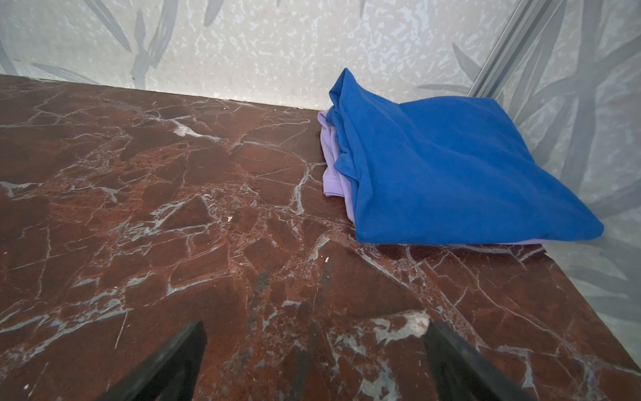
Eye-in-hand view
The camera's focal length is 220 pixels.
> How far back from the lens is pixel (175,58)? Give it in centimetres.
37.7 cm
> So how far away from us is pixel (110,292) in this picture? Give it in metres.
0.166 m
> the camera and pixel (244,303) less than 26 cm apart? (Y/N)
Y
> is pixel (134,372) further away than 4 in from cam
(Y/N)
N
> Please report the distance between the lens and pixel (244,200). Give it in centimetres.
24.2 cm
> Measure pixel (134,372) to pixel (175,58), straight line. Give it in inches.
17.7 in
